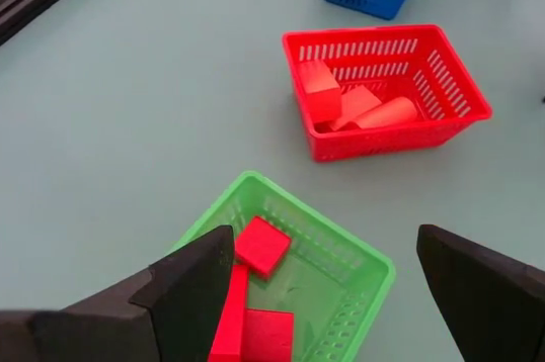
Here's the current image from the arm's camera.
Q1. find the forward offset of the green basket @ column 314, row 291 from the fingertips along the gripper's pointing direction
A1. Something like 9.9 centimetres.

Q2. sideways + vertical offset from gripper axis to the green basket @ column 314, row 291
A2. Go 0.3 centimetres to the right and 9.9 centimetres down.

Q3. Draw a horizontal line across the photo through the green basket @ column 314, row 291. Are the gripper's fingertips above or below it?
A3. In the photo, the gripper's fingertips are above the green basket @ column 314, row 291.

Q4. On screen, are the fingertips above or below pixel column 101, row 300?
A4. In the image, the fingertips are above pixel column 101, row 300.

